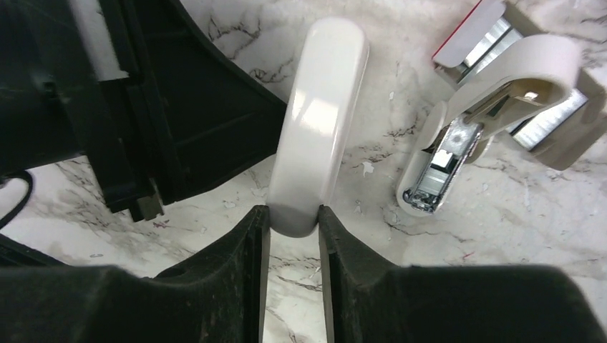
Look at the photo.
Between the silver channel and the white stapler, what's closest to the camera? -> The white stapler
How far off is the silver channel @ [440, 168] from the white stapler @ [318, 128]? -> 7.0 centimeters
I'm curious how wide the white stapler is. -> 2.9 centimeters
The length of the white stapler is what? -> 10.0 centimeters
